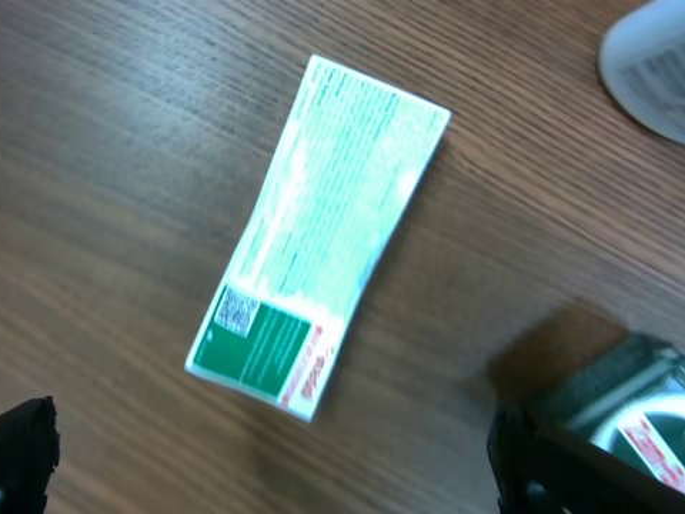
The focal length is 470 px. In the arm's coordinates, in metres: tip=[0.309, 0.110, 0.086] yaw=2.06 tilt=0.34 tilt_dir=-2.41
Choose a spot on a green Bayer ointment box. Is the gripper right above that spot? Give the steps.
Green Bayer ointment box: pixel (363, 133)
Where the gripper would land: (290, 329)
Offset right in the image ≈ 0.023 m
Offset up in the image ≈ 0.068 m
Image right, in the arm's axes = (cos(yaw), sin(yaw)) = (cos(2.06), sin(2.06)) = (-0.470, 0.883)
Image up, in the arm's axes = (-sin(yaw), cos(yaw)) = (-0.883, -0.470)
Move = offset right × image right + offset up × image up = 0.023 × (-0.470, 0.883) + 0.068 × (-0.883, -0.470) = (-0.071, -0.012) m
New position = tip + move = (0.309, 0.110) + (-0.071, -0.012) = (0.238, 0.098) m
Distance to move = √((-0.071)² + (-0.012)²) = 0.072 m
Lined up (within 0.02 m)? 0.072 ≥ 0.02, so no
